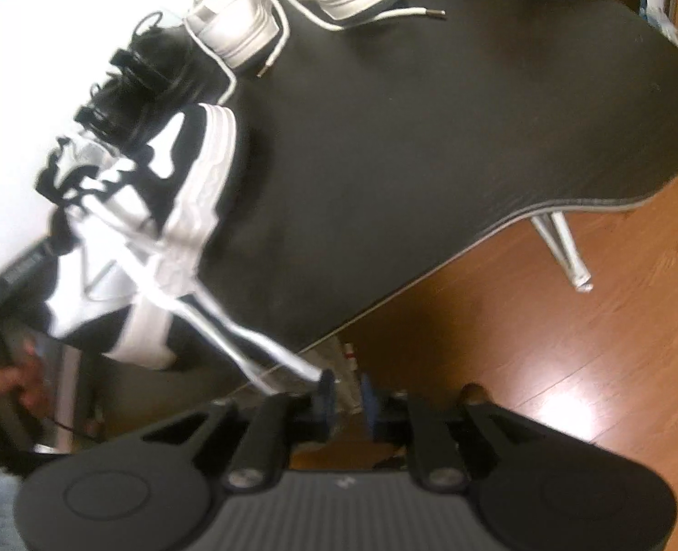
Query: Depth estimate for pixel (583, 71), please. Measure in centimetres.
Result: Roughly 15.9 cm from the viewpoint.
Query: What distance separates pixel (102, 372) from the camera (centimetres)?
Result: Looks like 39.0 cm.
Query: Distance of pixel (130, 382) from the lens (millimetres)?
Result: 335 mm from the camera.
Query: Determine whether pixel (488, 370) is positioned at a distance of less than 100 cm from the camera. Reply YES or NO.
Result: YES
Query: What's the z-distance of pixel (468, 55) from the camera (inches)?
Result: Roughly 8.1 in from the viewpoint.
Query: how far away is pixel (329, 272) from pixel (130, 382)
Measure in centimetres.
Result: About 29.5 cm apart.
